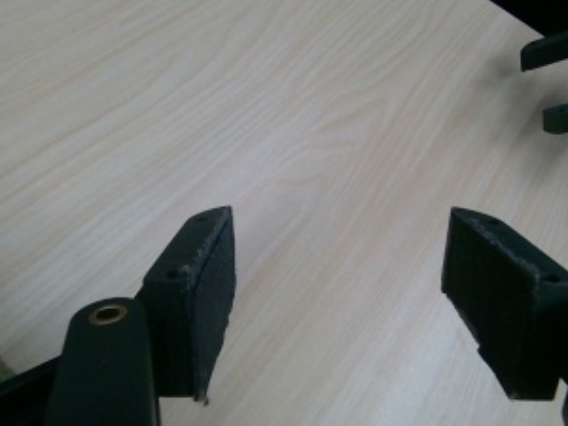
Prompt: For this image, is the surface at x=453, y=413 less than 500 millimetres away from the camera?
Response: Yes

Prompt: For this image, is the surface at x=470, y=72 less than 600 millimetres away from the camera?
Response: Yes

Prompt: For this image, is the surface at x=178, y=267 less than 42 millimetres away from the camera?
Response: No

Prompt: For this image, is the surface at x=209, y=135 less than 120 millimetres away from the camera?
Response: No

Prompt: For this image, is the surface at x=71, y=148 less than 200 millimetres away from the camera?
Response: No

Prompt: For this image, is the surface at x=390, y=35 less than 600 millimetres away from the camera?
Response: Yes

